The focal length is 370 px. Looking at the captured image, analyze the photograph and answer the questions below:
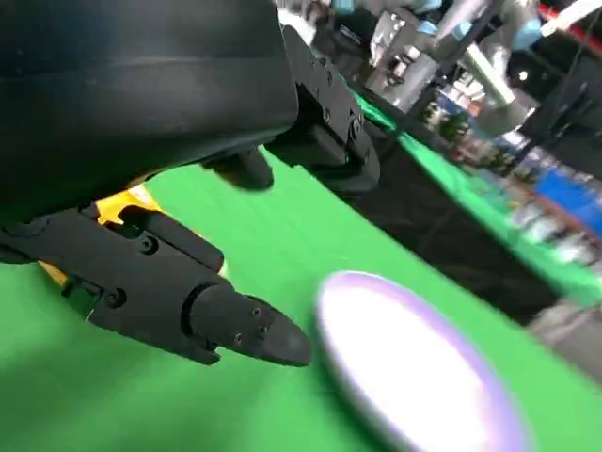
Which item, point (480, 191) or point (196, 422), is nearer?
point (196, 422)

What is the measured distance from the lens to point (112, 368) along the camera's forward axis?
18.6cm

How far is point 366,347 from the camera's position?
1.036ft

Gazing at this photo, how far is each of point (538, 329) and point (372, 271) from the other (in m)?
0.84

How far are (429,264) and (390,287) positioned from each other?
0.69m

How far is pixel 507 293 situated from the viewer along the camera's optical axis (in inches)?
40.29

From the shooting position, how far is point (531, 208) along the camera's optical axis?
107.4 centimetres

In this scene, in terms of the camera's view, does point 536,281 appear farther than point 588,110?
No

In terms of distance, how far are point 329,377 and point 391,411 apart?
5.3 cm

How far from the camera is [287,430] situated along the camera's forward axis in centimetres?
21.4

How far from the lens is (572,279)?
97.5 cm

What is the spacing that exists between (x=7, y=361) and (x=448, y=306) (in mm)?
473

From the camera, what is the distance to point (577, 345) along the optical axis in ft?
4.02

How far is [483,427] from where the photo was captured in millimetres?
304

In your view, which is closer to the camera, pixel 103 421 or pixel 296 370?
pixel 103 421

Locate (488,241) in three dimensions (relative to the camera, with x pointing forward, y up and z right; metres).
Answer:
(1.005, -0.039, 0.497)

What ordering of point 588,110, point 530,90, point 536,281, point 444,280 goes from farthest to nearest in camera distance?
point 530,90 > point 588,110 > point 536,281 > point 444,280

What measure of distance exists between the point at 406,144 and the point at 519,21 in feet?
3.79

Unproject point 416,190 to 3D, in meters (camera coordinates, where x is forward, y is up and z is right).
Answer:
(0.989, 0.098, 0.294)

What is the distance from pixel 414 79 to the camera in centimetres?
176.7

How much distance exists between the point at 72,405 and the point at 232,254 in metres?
0.17

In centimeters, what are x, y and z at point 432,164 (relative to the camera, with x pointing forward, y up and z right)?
(109.6, 18.8, 37.3)

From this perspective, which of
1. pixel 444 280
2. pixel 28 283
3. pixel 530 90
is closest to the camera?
pixel 28 283
